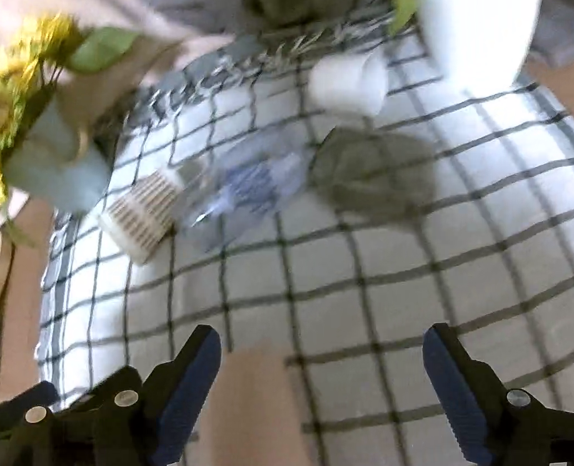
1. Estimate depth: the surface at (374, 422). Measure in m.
0.204 meters
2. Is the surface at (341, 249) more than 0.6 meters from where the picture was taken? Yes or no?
No
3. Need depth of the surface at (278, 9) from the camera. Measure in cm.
39.6 centimeters
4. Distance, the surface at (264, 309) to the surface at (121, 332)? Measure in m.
0.162 meters
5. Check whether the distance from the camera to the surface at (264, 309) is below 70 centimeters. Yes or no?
Yes
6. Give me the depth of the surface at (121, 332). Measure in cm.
31.1 centimeters
